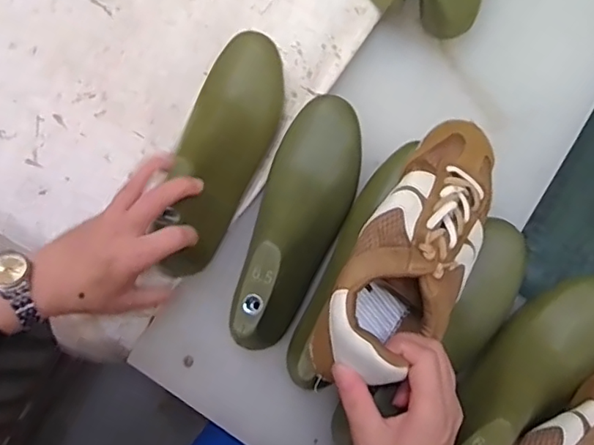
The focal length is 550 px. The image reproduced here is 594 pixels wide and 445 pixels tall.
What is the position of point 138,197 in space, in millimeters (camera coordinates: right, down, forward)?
(-125, -20, 428)

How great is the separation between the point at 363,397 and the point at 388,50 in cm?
34.9

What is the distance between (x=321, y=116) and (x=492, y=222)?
17.9cm

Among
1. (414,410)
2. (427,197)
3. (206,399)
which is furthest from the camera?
(206,399)

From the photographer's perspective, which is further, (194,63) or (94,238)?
(194,63)

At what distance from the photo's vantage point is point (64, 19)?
579 mm

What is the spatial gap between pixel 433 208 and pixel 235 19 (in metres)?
0.317

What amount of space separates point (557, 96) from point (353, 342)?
344 mm

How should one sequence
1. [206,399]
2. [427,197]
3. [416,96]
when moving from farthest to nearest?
1. [416,96]
2. [206,399]
3. [427,197]

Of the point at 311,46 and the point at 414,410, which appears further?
the point at 311,46

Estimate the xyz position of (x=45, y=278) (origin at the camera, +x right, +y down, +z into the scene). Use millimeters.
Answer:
(-182, 41, 396)

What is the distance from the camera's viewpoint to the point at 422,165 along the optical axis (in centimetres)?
40.3

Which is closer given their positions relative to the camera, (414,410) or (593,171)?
(414,410)

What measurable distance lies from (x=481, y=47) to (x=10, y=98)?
19.00 inches

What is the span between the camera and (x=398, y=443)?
34.9 centimetres

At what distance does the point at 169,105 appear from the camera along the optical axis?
545mm

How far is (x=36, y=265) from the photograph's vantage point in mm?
397

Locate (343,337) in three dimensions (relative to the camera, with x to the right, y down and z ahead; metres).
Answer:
(0.031, 0.075, 0.356)

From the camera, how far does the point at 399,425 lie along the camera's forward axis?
0.355 m

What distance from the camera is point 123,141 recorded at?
546mm

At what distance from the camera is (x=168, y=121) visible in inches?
21.30

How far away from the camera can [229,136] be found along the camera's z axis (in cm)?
48.5

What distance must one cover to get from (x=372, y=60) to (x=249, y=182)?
0.178 metres
